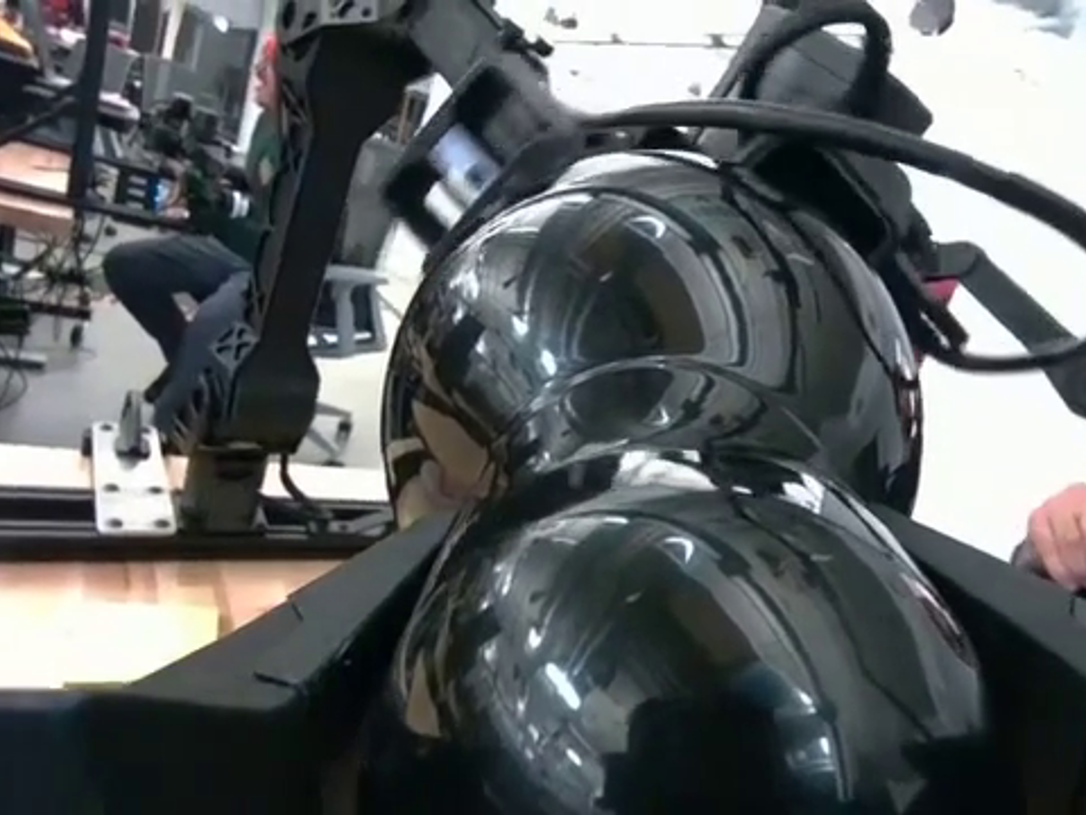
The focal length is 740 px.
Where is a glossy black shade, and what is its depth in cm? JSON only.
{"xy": [686, 646], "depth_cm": 6.4}
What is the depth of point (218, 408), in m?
0.504
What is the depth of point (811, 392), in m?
0.104
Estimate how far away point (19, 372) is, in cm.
243.5
